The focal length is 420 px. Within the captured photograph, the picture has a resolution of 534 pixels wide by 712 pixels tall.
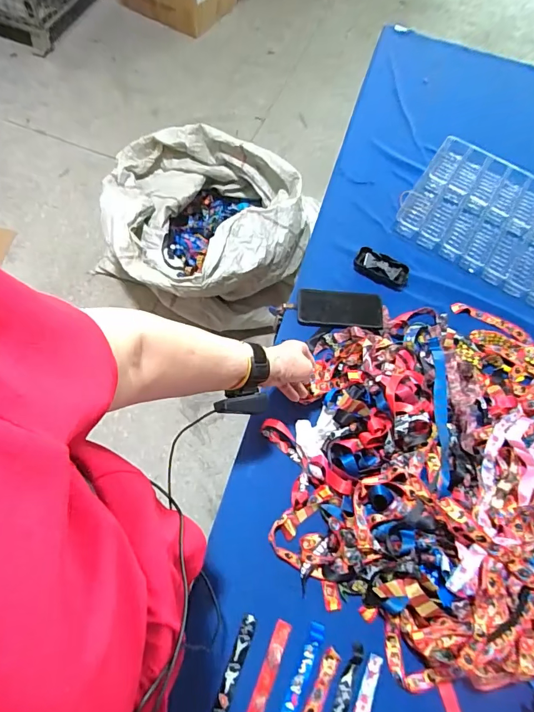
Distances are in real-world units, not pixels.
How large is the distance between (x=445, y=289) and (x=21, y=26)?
8.153ft

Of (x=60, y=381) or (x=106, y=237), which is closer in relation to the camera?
(x=60, y=381)

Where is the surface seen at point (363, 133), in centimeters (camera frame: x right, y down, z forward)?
(24.4, -56.3, 105.2)

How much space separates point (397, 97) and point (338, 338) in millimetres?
768

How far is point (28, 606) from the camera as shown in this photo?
0.532ft

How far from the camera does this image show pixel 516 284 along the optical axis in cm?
88.3

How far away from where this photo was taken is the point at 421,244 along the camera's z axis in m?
0.896

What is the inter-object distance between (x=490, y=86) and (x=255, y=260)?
31.35 inches

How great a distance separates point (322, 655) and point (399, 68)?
1416mm

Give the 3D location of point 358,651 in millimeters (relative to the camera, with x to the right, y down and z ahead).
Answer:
(129, 418, 587)

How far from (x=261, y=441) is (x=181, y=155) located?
125.0 cm

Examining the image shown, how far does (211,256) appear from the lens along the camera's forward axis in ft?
3.955

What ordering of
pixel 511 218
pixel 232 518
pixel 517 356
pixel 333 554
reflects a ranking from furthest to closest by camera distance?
pixel 511 218 → pixel 517 356 → pixel 232 518 → pixel 333 554

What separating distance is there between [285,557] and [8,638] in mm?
531

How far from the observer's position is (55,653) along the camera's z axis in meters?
0.165

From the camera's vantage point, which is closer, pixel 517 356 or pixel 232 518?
pixel 232 518

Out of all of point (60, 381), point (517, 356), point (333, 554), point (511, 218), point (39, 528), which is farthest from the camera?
point (511, 218)

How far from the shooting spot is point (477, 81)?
1.139 meters

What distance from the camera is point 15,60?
7.023 ft

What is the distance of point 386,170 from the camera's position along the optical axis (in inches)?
39.71

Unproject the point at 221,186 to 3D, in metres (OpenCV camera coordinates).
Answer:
(-0.172, -0.638, 1.566)

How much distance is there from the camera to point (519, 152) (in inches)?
40.40

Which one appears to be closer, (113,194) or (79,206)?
(113,194)
